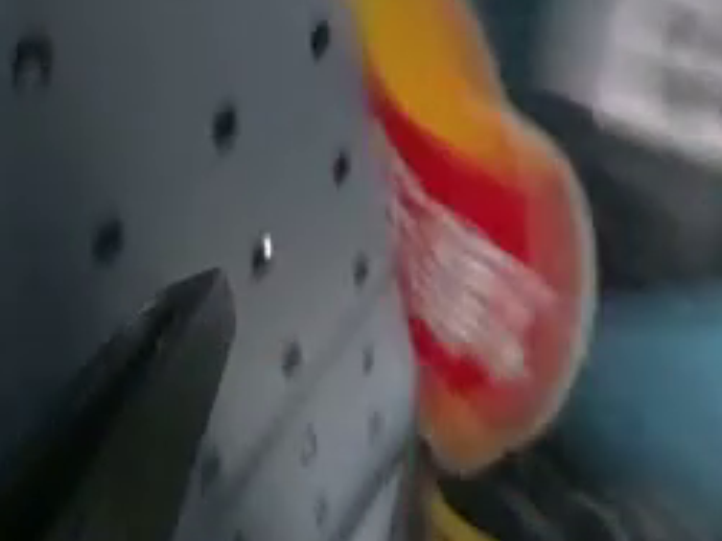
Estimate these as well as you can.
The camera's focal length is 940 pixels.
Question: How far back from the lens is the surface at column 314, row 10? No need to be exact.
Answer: 17 cm from the camera.

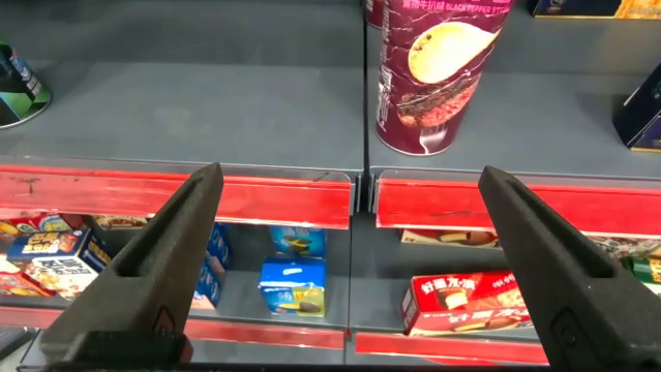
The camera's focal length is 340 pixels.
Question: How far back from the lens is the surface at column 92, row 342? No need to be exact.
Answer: 6 cm from the camera.

